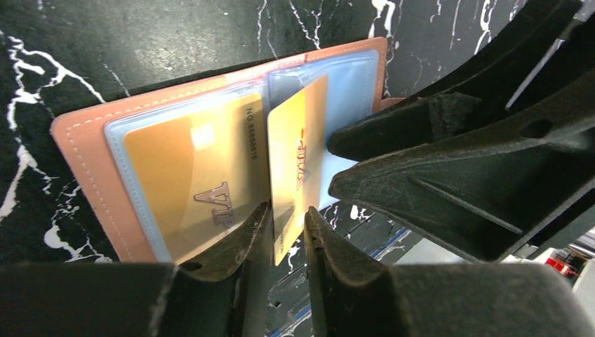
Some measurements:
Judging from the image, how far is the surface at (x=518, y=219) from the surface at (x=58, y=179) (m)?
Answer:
~0.174 m
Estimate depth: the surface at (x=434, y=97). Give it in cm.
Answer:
~15.0 cm
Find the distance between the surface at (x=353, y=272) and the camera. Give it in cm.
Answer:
~6.9 cm
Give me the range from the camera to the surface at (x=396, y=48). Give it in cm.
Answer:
~18.2 cm
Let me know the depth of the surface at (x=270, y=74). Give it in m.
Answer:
~0.127 m
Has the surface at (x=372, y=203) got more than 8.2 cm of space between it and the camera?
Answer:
yes
